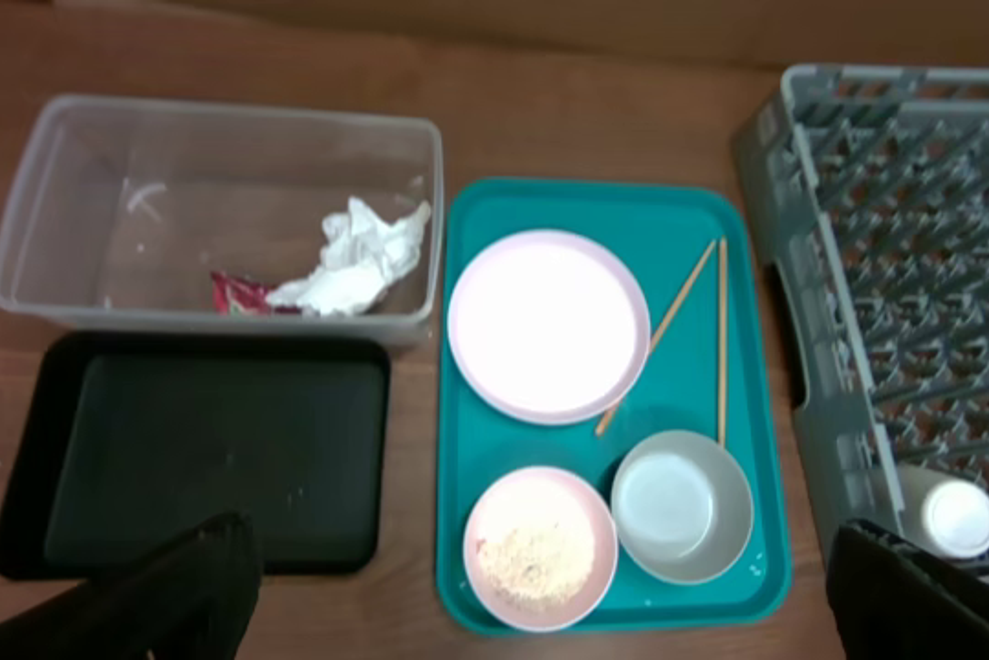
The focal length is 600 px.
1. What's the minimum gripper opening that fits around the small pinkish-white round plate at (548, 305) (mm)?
about 185 millimetres
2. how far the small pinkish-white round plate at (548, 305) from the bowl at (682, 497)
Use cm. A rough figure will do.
about 21 centimetres
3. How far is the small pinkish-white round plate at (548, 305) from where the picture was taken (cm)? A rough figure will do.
about 57 centimetres
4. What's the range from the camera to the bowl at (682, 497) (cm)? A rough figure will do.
about 53 centimetres
